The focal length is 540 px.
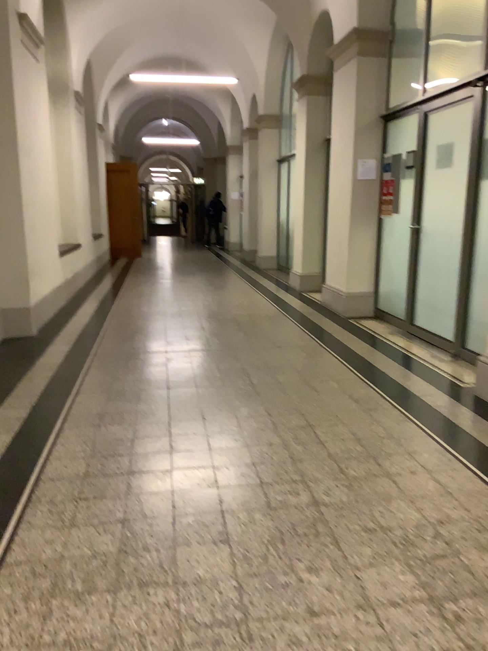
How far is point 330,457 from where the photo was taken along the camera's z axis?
8.87 feet

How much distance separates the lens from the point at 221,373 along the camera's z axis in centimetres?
407

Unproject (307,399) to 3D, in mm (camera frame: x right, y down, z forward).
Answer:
(424, 531, 3539)

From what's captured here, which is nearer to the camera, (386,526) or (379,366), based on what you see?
(386,526)

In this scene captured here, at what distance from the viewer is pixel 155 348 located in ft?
15.5

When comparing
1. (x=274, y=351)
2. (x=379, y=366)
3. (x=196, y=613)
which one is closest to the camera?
(x=196, y=613)

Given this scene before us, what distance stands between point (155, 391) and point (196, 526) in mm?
1646

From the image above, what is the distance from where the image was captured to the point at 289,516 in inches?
86.2

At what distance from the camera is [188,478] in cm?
250

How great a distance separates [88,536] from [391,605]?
3.64 ft

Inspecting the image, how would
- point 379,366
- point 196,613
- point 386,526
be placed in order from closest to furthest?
point 196,613 < point 386,526 < point 379,366

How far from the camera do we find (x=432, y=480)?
247 centimetres

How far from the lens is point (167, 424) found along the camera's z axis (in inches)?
123

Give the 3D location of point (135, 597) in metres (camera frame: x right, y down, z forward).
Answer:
(-0.35, 0.89, 1.72)

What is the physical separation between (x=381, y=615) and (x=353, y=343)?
11.1ft

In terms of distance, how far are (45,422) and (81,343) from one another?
180cm

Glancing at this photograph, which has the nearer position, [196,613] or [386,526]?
[196,613]

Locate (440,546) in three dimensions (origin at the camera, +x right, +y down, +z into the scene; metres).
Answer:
(0.72, 0.84, 1.98)

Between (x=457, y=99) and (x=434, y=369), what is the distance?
2.21m

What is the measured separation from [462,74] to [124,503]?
13.0 feet

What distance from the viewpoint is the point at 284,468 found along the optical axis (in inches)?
102

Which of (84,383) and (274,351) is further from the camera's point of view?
(274,351)

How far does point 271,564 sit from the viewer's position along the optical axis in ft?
6.20
